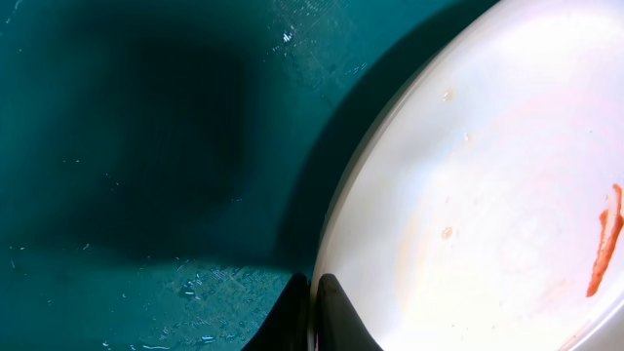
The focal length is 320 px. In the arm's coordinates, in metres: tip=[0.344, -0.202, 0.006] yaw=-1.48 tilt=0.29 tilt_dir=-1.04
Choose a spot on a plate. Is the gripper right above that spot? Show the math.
Plate: at (487, 195)
Where the gripper would land: (303, 268)
Offset right in the picture ~ 0.064 m
Offset up in the picture ~ 0.022 m
Picture right, in the arm's axes = (cos(yaw), sin(yaw)) = (cos(-1.48), sin(-1.48)) = (0.091, -0.996)
Picture up, in the arm's axes = (-sin(yaw), cos(yaw)) = (0.996, 0.091)
Move = offset right * picture right + offset up * picture up = 0.064 * (0.091, -0.996) + 0.022 * (0.996, 0.091) = (0.028, -0.062) m
Goal = tip + move = (0.344, -0.202) + (0.028, -0.062) = (0.372, -0.264) m
Distance to move = sqrt(0.028**2 + (-0.062)**2) = 0.068 m
Lined up (within 0.02 m)? 0.068 >= 0.02, so no
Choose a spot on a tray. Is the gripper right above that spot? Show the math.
Tray: at (146, 146)
Where the gripper would land: (303, 268)
Offset right in the picture ~ -0.040 m
Offset up in the picture ~ 0.044 m
Picture right, in the arm's axes = (cos(yaw), sin(yaw)) = (cos(-1.48), sin(-1.48)) = (0.091, -0.996)
Picture up, in the arm's axes = (-sin(yaw), cos(yaw)) = (0.996, 0.091)
Move = offset right * picture right + offset up * picture up = -0.040 * (0.091, -0.996) + 0.044 * (0.996, 0.091) = (0.040, 0.044) m
Goal = tip + move = (0.344, -0.202) + (0.040, 0.044) = (0.384, -0.158) m
Distance to move = sqrt(0.040**2 + 0.044**2) = 0.059 m
Lined up (within 0.02 m)? 0.059 >= 0.02, so no
